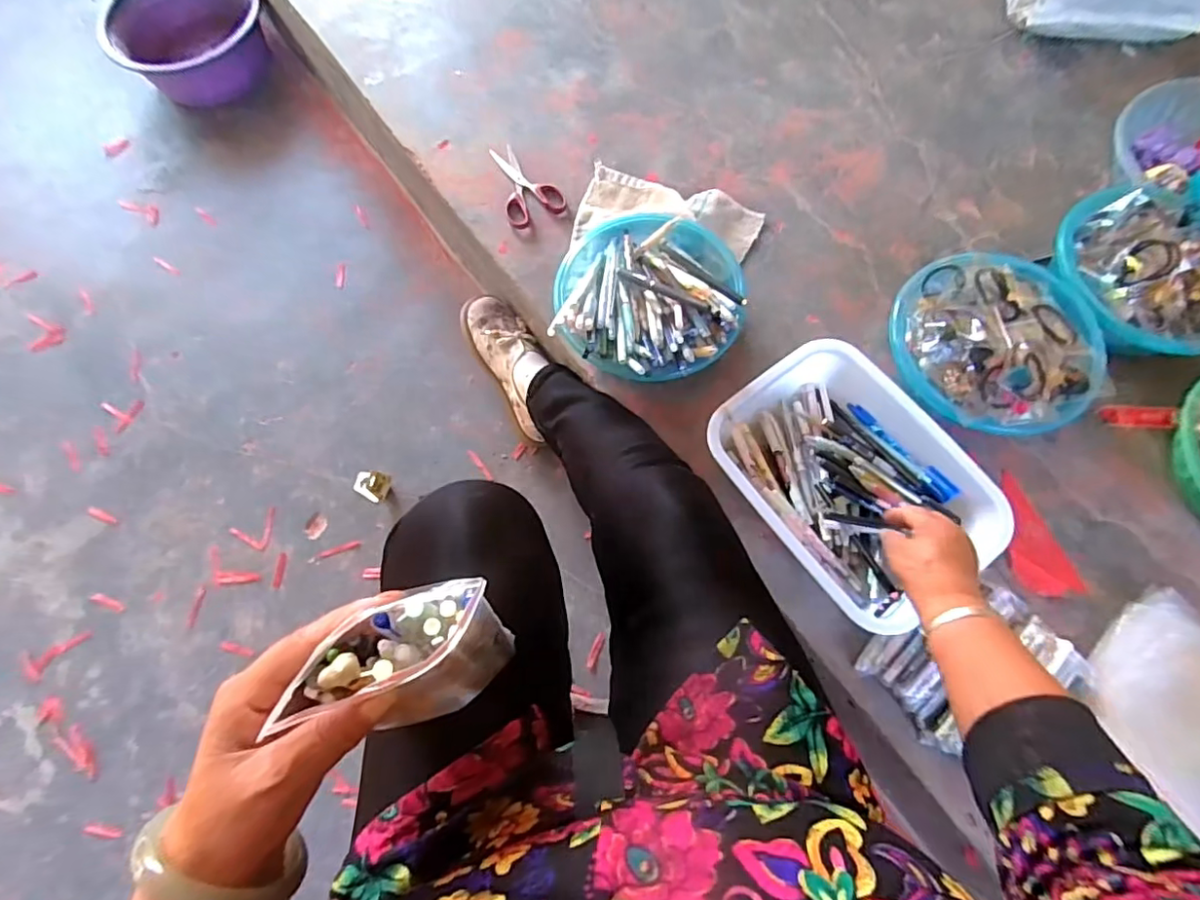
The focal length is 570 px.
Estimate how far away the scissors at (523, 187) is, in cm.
82.9
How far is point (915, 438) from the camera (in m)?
0.599
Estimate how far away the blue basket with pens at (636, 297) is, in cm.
69.3
